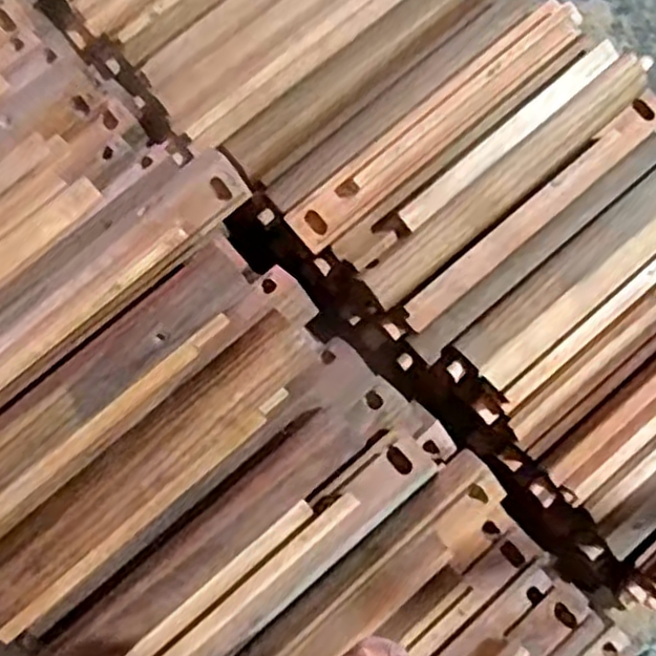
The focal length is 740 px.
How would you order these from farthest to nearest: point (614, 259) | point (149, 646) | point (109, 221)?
1. point (614, 259)
2. point (109, 221)
3. point (149, 646)

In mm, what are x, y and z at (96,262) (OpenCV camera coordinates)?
(-211, -59, 673)

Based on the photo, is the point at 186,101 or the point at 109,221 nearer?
the point at 109,221

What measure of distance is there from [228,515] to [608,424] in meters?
0.39

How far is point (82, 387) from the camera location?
629 mm

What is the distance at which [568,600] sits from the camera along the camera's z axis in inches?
28.35

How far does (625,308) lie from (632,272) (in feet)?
0.13

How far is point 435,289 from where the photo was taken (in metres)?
0.75

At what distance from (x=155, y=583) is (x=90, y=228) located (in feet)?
1.07

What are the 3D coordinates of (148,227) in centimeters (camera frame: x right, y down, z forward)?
(-16.4, -9.2, 67.6)

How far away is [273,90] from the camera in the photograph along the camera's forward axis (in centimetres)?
78.4

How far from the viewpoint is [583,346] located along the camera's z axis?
0.77 m

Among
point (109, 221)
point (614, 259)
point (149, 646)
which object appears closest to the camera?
point (149, 646)

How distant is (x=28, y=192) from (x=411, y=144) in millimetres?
381

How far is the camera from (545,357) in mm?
761

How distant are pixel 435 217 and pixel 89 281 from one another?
0.34 metres

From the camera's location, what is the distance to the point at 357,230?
76.5 cm

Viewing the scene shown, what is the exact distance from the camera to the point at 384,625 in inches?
25.65

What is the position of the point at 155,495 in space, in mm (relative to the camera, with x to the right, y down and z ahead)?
(-151, 147, 652)

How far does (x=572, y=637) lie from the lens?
71.1 centimetres

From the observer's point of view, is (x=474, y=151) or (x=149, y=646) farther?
(x=474, y=151)

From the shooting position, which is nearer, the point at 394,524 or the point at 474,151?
the point at 394,524

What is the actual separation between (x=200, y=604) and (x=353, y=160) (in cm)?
44.2
